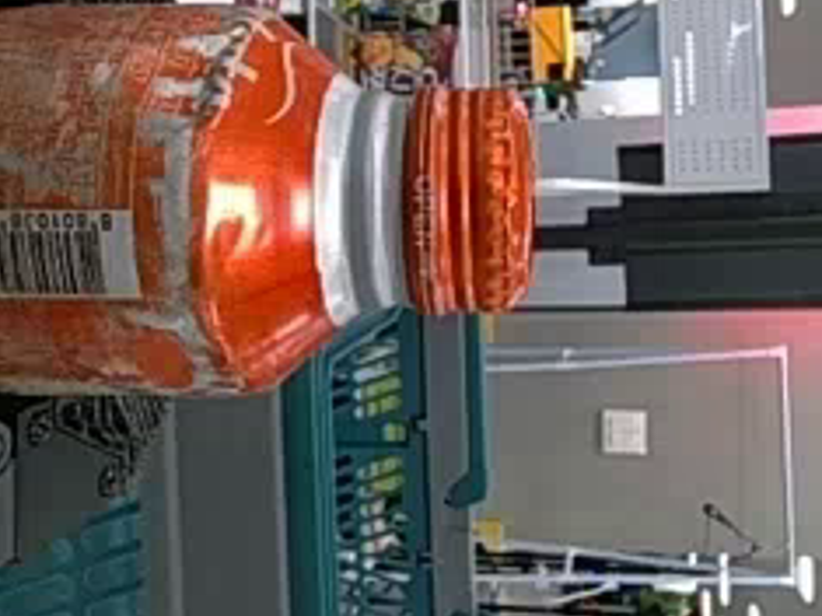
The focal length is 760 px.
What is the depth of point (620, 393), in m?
2.207
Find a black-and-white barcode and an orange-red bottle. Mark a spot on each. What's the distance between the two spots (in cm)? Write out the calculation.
Black-and-white barcode: pixel (19, 236), depth ~ 11.1 cm
Orange-red bottle: pixel (134, 201), depth ~ 10.8 cm
Difference across the image ~ 1.9 cm
Depth difference = 11.1 - 10.8 = 0.3 cm
Straight-line distance = sqrt(difference across the image**2 + depth difference**2) = sqrt(1.9**2 + 0.3**2) = 1.9 cm
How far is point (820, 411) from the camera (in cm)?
210.3
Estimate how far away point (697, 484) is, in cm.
215.3
